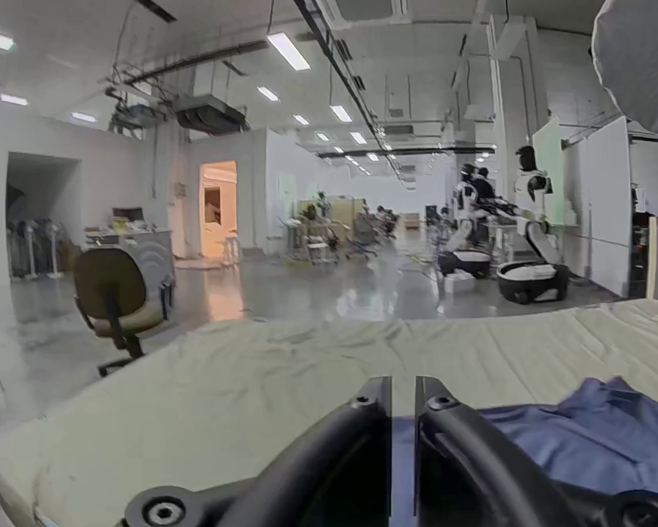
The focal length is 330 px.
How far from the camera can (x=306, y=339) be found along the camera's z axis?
44.73 inches

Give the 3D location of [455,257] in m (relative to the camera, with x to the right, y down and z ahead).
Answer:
(1.630, -0.067, 4.065)

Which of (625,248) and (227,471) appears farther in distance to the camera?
(625,248)

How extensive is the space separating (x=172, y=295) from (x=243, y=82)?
23.389ft

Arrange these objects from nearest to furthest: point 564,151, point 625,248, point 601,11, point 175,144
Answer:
1. point 601,11
2. point 625,248
3. point 564,151
4. point 175,144

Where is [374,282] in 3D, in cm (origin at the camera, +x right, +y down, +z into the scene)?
(61.6, 27.1, 452.5)

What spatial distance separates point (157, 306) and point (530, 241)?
10.352 ft

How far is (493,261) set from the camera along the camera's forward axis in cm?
408.5

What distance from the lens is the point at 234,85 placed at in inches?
281.19

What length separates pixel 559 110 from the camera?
539.7 cm

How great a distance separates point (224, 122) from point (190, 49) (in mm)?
2084

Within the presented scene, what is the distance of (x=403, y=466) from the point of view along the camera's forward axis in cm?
47.6

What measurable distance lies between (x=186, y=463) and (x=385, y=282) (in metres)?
4.09

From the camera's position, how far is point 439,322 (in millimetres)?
1196

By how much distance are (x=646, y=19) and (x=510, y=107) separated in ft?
18.27

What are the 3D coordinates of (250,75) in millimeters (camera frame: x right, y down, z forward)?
(-2164, -4552, 7280)

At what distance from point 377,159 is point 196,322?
606.5 cm

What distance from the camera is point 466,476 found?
0.198 ft

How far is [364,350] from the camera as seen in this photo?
100.3 centimetres

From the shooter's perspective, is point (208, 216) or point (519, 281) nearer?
point (519, 281)

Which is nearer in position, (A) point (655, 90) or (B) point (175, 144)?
(A) point (655, 90)

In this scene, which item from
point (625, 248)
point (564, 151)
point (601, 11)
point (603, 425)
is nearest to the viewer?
point (603, 425)

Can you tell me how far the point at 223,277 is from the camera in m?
5.62
